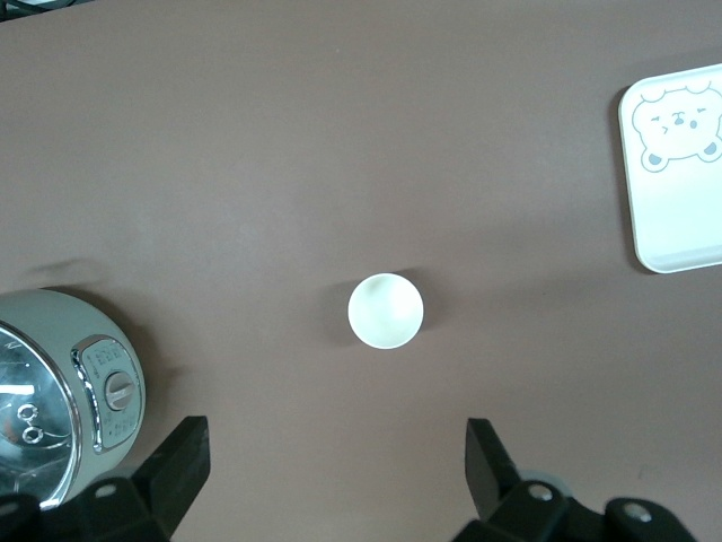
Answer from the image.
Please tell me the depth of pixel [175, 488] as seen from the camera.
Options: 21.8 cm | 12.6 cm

12.6 cm

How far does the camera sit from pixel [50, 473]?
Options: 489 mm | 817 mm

489 mm

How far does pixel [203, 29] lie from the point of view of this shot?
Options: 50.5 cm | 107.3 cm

50.5 cm

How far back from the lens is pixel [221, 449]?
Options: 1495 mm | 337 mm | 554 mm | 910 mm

554 mm

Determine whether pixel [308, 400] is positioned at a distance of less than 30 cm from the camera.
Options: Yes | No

No

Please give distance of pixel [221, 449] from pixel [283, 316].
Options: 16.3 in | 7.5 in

7.5 in

